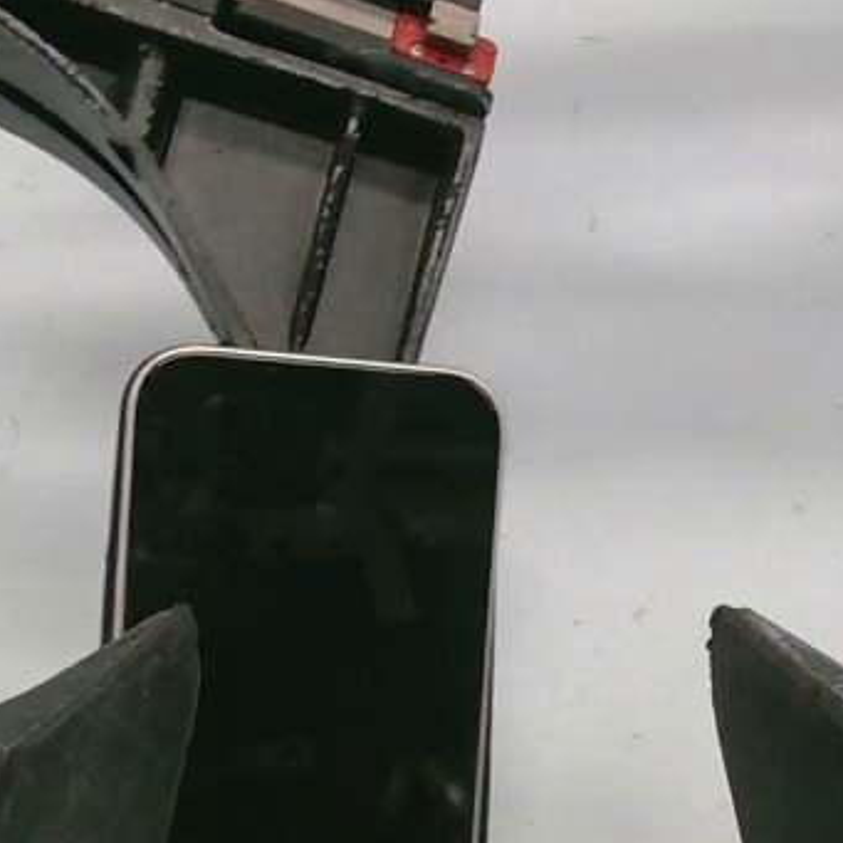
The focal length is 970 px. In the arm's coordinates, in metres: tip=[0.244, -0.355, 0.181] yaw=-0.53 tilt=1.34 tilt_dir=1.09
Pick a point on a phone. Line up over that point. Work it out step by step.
Phone: at (310, 498)
Going straight down, the gripper lands at: (493, 699)
Offset right in the image ≈ -0.029 m
Offset up in the image ≈ 0.032 m
Image right, in the arm's axes = (cos(yaw), sin(yaw)) = (cos(-0.53), sin(-0.53)) = (0.863, -0.506)
Image up, in the arm's axes = (-sin(yaw), cos(yaw)) = (0.506, 0.863)
Move = offset right · image right + offset up · image up = -0.029 · (0.863, -0.506) + 0.032 · (0.506, 0.863) = (-0.009, 0.042) m
Goal = tip + move = (0.244, -0.355) + (-0.009, 0.042) = (0.235, -0.313) m
Length of the move = √((-0.009)² + 0.042²) = 0.043 m
Lined up to begin with (within 0.02 m)? 0.043 ≥ 0.02, so no
